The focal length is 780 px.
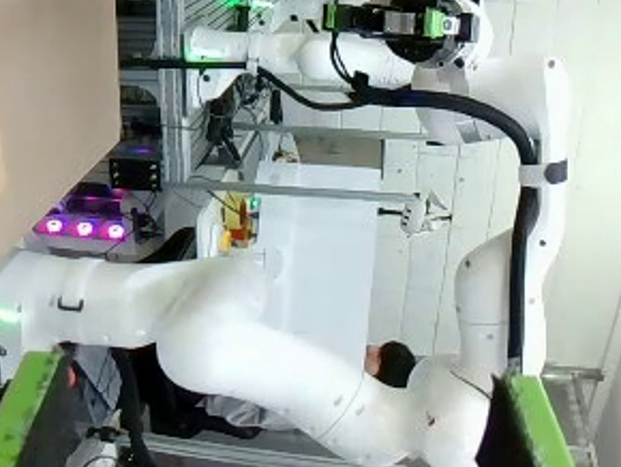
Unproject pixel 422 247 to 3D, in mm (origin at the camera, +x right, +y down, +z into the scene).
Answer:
(506, 65, 3472)

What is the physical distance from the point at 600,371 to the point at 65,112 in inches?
138.75

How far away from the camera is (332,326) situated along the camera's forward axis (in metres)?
2.110

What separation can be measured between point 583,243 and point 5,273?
122.18 inches

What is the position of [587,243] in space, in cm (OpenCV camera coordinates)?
(132.0, 5.7, 354.8)

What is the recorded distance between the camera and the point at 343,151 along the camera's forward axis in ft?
8.176

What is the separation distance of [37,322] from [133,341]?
0.420 ft

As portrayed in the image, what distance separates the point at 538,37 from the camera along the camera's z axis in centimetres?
317.6

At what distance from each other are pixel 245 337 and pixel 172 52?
1111 mm

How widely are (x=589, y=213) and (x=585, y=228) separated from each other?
78 millimetres

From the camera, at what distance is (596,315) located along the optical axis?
3.703 m

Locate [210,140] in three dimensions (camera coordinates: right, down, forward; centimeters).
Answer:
(-27.0, -25.3, 209.4)

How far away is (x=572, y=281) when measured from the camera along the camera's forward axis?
3644 mm

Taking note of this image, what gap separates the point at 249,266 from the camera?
1014 mm

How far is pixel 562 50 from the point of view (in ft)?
10.439

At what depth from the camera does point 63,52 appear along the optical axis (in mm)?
880

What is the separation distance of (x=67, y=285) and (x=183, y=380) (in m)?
0.187

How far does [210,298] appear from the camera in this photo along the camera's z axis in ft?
3.028
